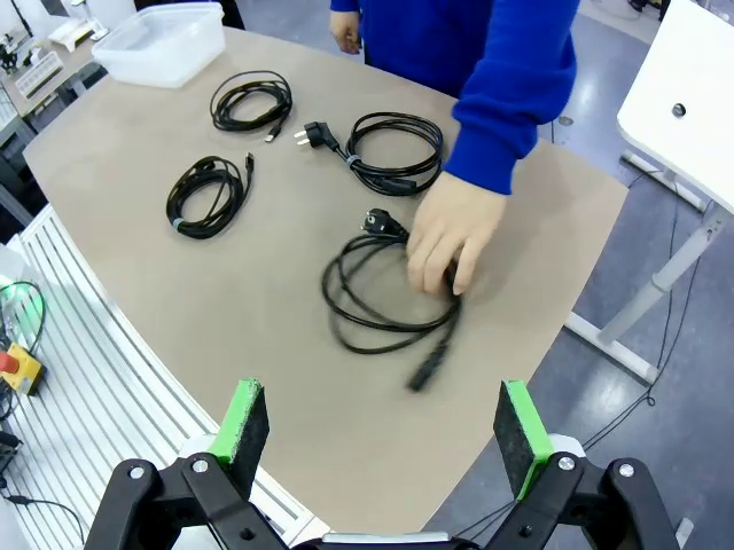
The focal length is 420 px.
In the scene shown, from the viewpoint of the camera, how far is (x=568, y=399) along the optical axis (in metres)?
1.213

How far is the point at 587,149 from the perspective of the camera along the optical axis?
172.2cm

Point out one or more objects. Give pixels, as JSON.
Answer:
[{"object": "loose cable", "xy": [374, 300]}]

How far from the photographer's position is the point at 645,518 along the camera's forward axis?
6.5cm

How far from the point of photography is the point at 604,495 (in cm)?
8.0

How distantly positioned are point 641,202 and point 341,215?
1.641 m

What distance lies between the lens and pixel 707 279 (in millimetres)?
1323

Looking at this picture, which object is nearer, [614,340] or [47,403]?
[47,403]

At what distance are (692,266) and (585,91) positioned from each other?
1.177 m

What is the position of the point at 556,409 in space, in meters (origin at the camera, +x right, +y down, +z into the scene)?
(0.605, 0.399, 1.202)

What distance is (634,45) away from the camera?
2205mm

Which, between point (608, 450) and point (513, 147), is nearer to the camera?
point (513, 147)

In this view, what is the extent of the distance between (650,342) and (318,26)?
2758mm

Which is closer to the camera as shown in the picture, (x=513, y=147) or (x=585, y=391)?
(x=513, y=147)

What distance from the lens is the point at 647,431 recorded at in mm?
1112

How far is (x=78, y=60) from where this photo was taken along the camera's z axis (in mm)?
1196

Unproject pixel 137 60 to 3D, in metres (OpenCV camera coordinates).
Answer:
(-0.484, -0.472, 0.681)

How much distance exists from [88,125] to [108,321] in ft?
1.543
